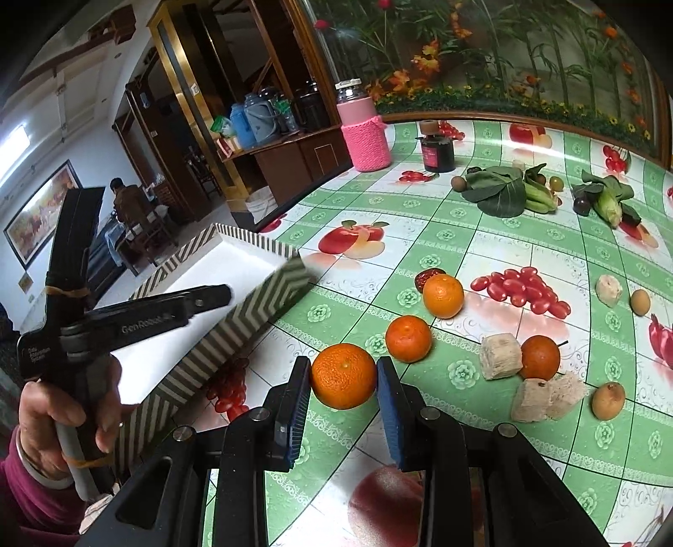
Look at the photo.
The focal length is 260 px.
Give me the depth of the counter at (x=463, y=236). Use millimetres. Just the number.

255

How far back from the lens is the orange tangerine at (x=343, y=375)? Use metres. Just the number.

0.107

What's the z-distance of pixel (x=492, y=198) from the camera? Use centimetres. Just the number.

26.8

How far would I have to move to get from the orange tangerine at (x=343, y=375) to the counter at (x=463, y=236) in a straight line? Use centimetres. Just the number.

22.4

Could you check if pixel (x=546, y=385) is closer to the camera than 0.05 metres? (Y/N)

N

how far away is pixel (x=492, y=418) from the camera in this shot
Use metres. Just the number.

0.130

